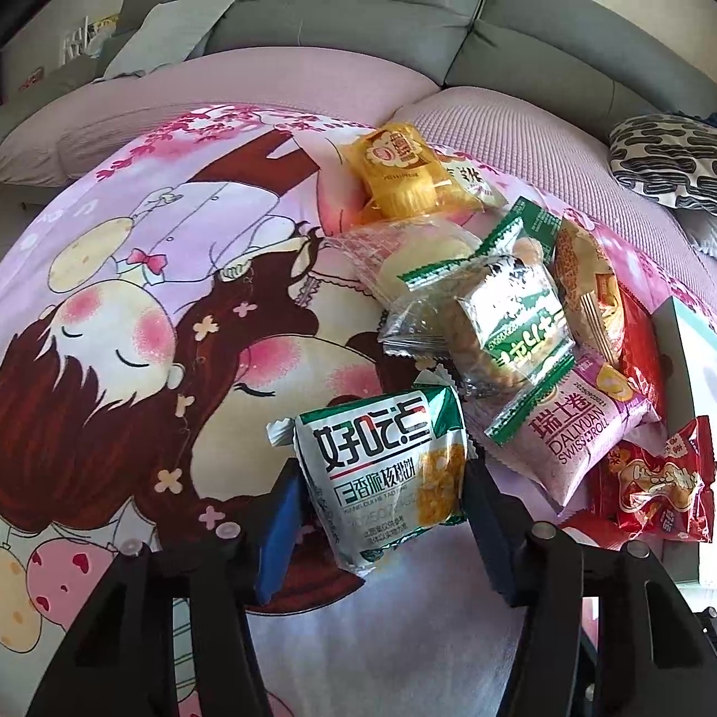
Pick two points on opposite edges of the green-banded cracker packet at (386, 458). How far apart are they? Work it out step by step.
True size: about 4.9 cm
Edge pixels: (355, 401), (425, 531)
Apparent size = sqrt((425 - 355)^2 + (531 - 401)^2) = 148 px
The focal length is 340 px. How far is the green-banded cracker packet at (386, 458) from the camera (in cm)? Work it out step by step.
Distance from the camera = focal length * true size / apparent size = 340 * 4.9 / 148 = 11.3 cm
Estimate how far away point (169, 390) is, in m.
0.134
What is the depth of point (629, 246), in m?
0.278
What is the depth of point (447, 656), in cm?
10.3
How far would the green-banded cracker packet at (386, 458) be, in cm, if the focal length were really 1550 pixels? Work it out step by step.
Distance from the camera = focal length * true size / apparent size = 1550 * 4.9 / 148 = 51.3 cm
